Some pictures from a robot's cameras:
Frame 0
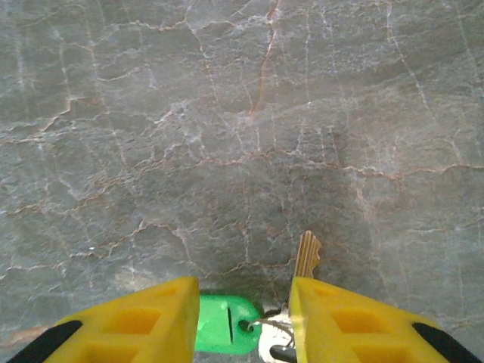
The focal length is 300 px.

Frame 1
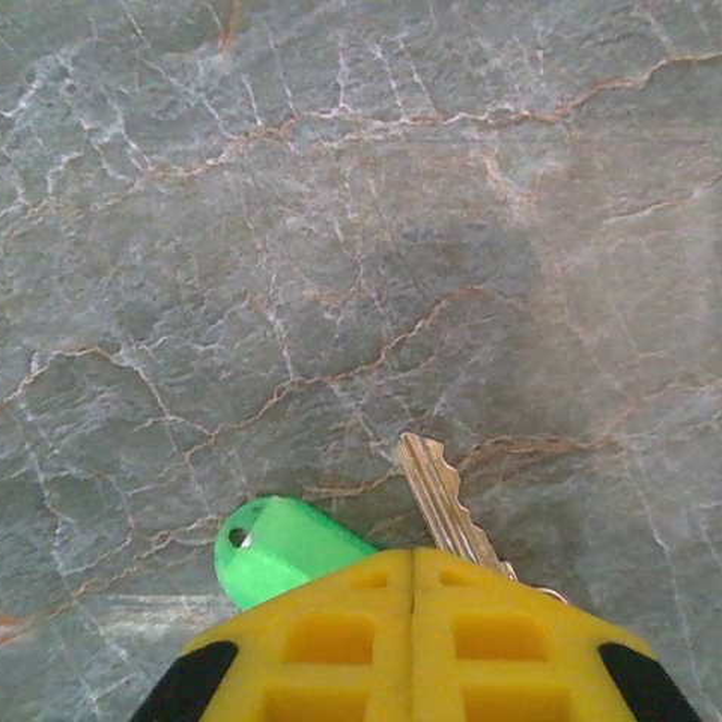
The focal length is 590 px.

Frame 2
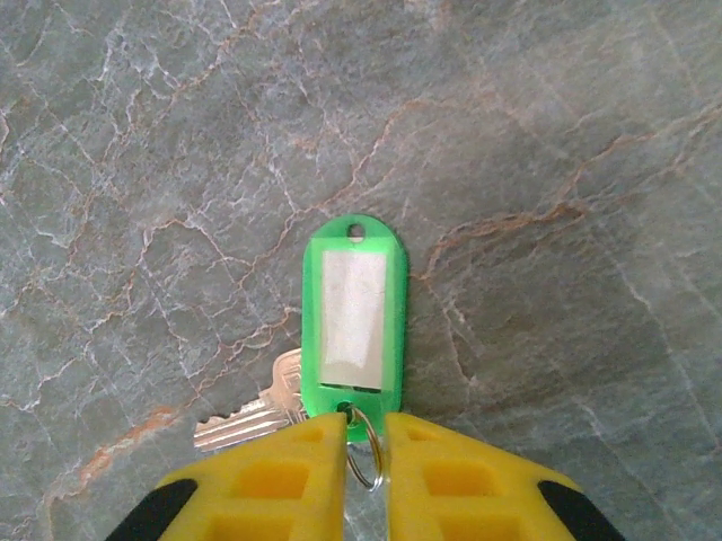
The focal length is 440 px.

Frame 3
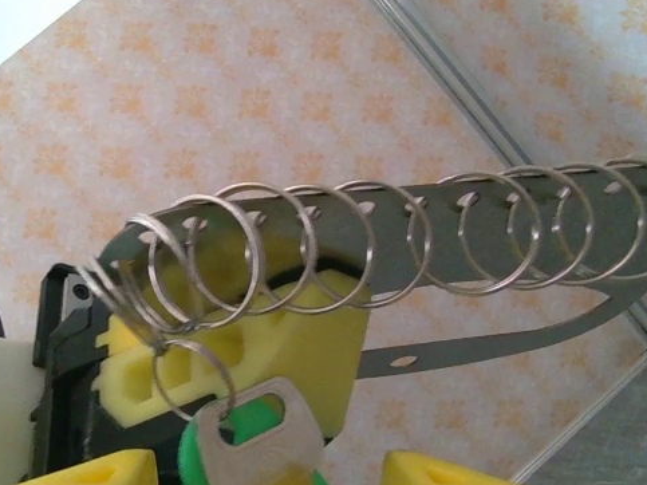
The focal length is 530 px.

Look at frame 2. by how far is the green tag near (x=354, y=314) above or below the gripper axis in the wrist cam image In the tool frame, the up-or-down offset from the tool line to the green tag near (x=354, y=314) is 23 millimetres up.
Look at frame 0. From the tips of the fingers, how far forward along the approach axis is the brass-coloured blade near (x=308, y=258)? The approach-axis offset between the TCP and the brass-coloured blade near (x=308, y=258) is 15 millimetres.
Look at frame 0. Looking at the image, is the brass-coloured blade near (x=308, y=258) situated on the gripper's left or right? Relative to the gripper, the brass-coloured blade near (x=308, y=258) is on the right.
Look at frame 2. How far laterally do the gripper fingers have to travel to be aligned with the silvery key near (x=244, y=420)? I need to move sideways to line up with the silvery key near (x=244, y=420), and the move is 31 millimetres to the left.
